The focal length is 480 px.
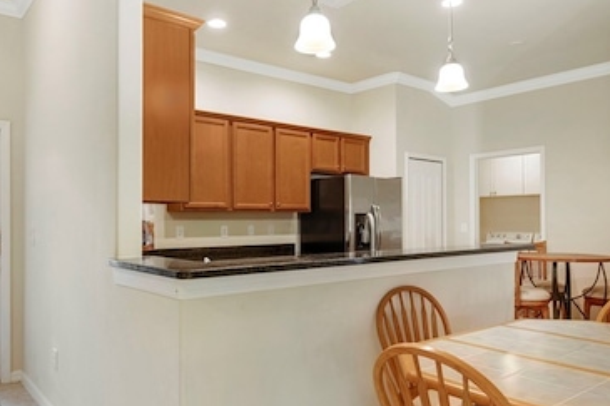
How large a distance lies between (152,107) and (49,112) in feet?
3.53

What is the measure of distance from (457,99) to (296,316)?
5242mm

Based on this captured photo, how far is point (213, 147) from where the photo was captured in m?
4.58

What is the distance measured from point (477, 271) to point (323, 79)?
11.9 ft

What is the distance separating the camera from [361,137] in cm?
583

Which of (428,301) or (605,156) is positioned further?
(605,156)

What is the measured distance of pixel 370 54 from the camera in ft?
16.6

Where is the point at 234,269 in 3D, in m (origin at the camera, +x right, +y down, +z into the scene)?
(-0.26, 0.24, 1.72)

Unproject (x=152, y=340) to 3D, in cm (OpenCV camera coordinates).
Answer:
(-59, 53, 180)

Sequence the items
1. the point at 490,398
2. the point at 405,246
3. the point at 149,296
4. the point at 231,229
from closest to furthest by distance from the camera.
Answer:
the point at 490,398 < the point at 149,296 < the point at 231,229 < the point at 405,246

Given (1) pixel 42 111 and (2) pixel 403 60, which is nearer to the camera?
(1) pixel 42 111

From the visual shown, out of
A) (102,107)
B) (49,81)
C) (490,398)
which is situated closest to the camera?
(490,398)

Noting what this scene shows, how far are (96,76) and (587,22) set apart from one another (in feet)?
13.4

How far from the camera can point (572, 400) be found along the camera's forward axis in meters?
1.33

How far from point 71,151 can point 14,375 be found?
7.02 feet

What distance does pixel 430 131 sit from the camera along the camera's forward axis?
6.14 metres

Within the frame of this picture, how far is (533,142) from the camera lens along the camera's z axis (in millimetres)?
5819

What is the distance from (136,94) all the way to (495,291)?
236 cm

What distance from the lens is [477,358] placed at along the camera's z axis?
1742mm

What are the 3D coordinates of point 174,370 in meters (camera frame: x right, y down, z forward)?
(-0.46, 0.59, 1.65)

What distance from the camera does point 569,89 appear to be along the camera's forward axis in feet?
18.2

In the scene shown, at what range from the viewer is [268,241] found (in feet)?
17.3

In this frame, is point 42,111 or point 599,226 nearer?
point 42,111
